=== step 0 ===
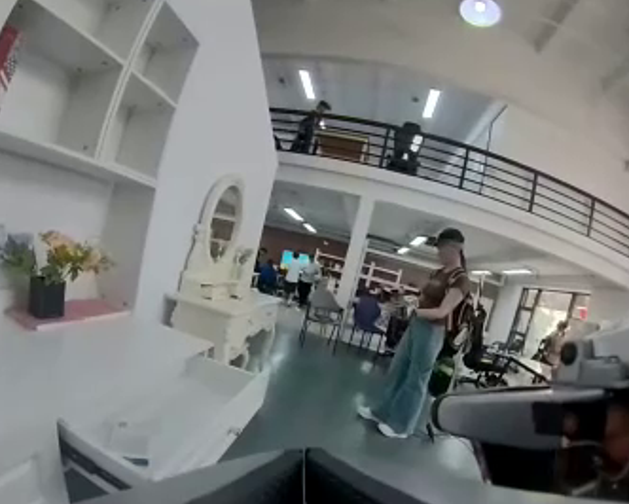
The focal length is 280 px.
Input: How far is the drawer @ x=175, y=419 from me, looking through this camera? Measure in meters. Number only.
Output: 0.61
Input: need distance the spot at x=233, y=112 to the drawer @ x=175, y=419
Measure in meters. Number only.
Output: 1.91
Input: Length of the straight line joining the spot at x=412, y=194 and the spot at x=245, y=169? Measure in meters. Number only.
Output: 2.97
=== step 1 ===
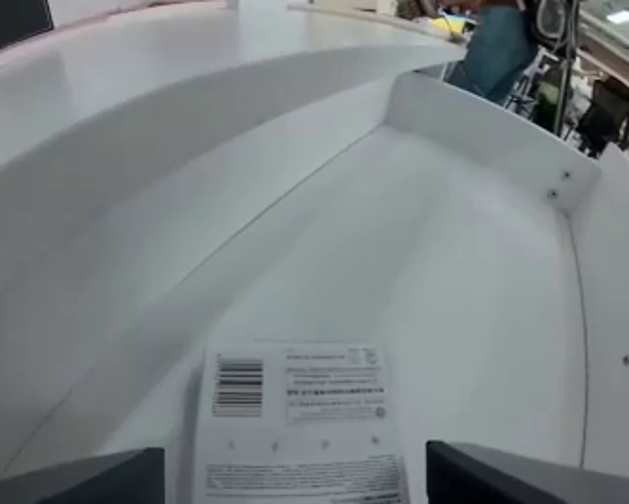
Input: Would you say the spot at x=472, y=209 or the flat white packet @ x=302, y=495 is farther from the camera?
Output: spot at x=472, y=209
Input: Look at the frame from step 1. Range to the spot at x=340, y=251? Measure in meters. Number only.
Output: 0.21
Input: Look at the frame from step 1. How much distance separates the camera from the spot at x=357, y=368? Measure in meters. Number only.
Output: 0.13
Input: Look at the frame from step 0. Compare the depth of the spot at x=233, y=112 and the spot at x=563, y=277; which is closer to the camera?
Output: spot at x=233, y=112
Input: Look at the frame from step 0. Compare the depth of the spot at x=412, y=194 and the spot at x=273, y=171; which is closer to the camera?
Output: spot at x=273, y=171
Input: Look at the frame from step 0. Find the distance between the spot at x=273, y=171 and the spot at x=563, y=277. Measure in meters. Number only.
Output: 6.54
